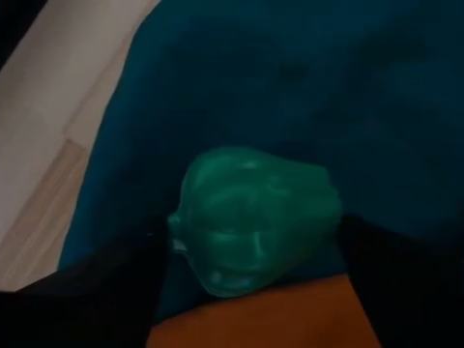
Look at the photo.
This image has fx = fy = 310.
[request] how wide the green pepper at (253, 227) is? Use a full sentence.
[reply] The width across the green pepper at (253, 227) works out to 5.3 cm.
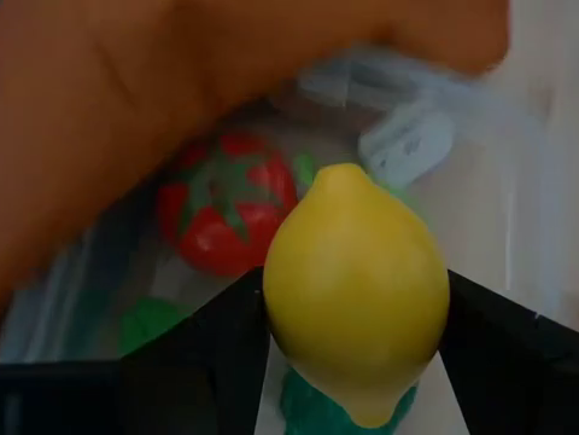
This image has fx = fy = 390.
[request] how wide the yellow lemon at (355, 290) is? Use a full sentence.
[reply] The width across the yellow lemon at (355, 290) works out to 4.5 cm.
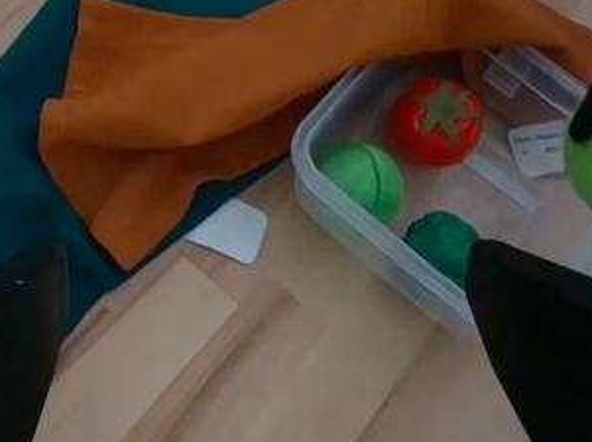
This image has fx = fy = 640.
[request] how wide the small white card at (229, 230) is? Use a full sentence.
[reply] The width across the small white card at (229, 230) works out to 3.5 cm.
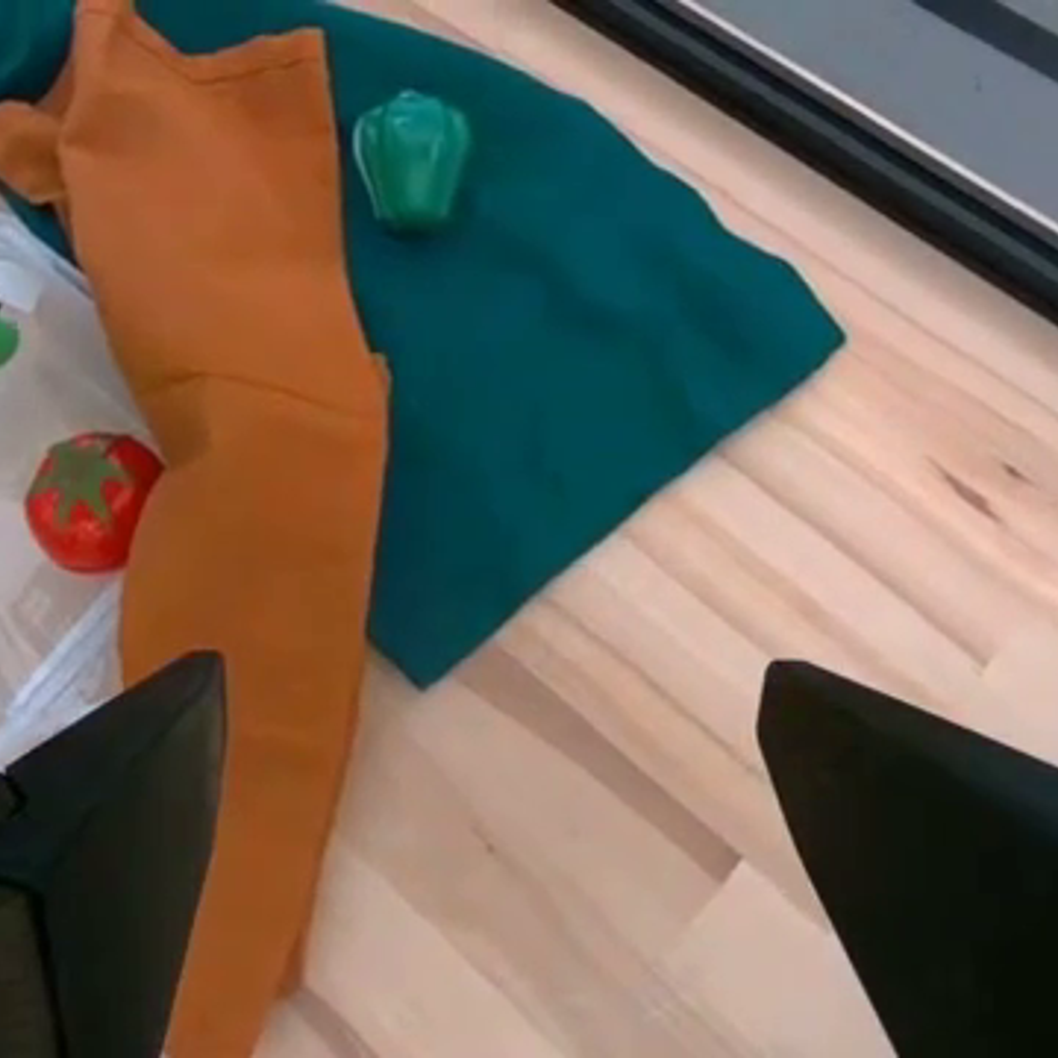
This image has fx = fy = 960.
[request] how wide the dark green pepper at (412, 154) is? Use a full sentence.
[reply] The width across the dark green pepper at (412, 154) works out to 5.0 cm.
